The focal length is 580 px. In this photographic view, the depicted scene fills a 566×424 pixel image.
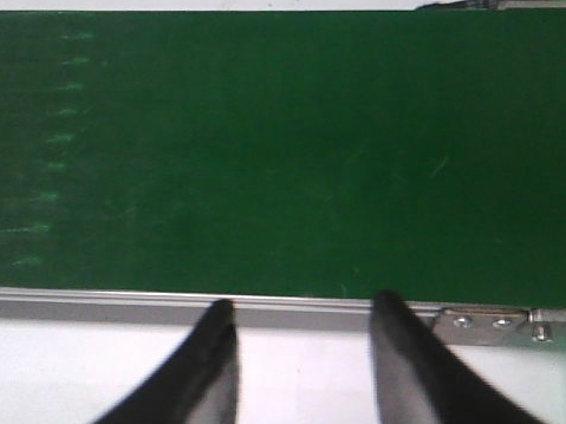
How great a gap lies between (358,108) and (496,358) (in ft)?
0.469

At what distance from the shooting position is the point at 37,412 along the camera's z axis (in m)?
0.306

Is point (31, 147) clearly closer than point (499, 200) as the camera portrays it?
No

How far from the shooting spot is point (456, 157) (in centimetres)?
25.9

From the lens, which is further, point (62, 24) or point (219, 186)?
point (62, 24)

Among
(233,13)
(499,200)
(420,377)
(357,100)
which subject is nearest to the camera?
(420,377)

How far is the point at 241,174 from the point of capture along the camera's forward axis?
0.870 ft

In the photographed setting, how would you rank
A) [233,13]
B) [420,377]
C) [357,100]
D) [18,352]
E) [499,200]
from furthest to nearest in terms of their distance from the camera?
[18,352] > [233,13] > [357,100] > [499,200] > [420,377]

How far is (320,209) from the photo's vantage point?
256 millimetres

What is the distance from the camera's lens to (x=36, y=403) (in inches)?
12.12

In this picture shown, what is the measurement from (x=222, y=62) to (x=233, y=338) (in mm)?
210

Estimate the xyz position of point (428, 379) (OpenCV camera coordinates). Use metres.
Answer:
(0.020, 0.023, 0.082)

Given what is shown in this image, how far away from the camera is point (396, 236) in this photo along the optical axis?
0.248 m

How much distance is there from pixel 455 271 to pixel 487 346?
7.7 centimetres

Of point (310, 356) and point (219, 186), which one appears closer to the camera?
point (219, 186)

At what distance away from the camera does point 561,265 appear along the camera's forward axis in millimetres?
238

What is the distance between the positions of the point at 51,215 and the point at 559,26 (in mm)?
256

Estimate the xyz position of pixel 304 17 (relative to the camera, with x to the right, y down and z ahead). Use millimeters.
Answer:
(11, -99, 292)

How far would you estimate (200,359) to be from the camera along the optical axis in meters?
0.088

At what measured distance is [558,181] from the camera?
0.251m

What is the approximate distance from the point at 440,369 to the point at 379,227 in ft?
0.557

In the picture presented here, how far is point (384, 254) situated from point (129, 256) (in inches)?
4.32

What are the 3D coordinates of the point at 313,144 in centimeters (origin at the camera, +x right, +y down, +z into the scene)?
(1.4, -3.1, 26.7)
